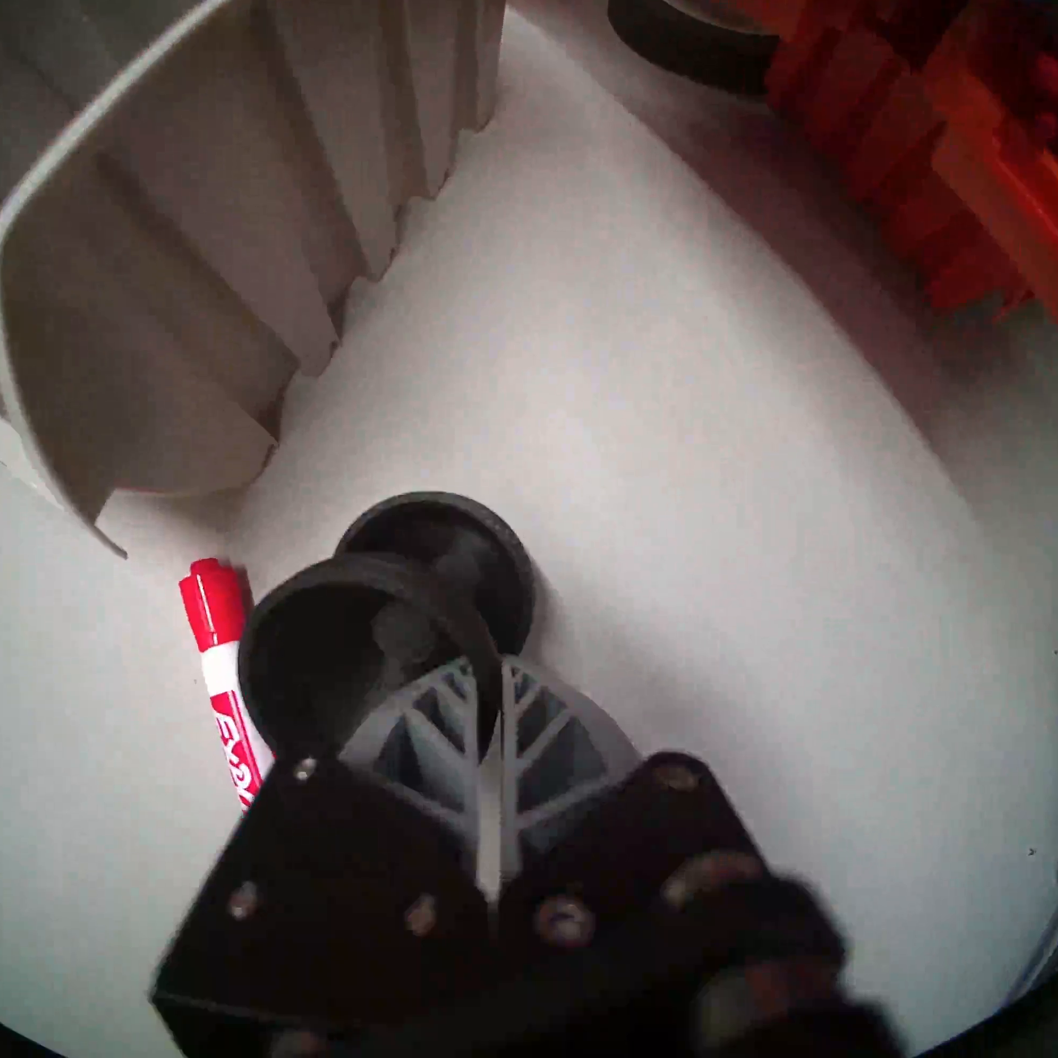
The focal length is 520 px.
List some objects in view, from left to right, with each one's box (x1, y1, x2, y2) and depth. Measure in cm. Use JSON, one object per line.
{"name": "red marker", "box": [179, 558, 274, 811], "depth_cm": 15.4}
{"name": "black round ring", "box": [607, 0, 780, 97], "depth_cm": 20.1}

